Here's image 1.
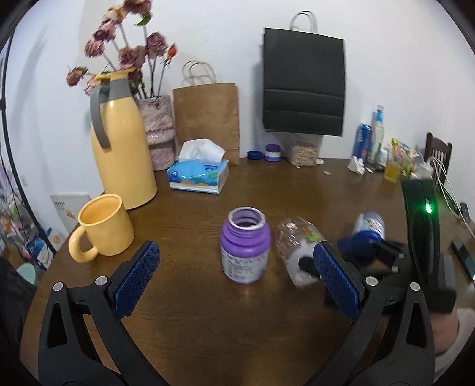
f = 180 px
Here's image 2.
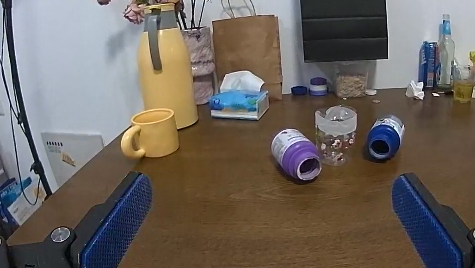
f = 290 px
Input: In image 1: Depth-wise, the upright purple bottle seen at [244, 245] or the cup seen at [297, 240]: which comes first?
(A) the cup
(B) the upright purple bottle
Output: (B)
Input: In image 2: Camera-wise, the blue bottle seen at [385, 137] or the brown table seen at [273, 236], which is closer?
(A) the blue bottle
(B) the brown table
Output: (B)
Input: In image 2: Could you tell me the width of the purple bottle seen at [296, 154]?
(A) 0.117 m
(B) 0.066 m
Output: (B)
